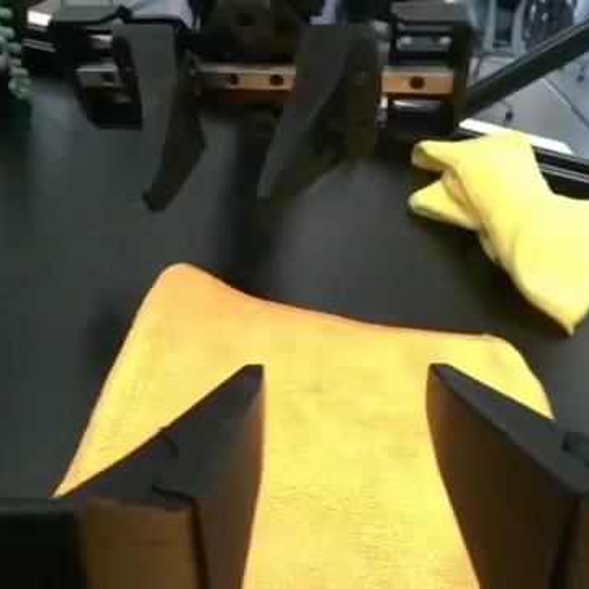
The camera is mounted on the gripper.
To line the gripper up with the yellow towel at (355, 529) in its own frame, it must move 9 cm down.
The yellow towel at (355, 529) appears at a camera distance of 20 cm.
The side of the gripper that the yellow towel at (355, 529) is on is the right.
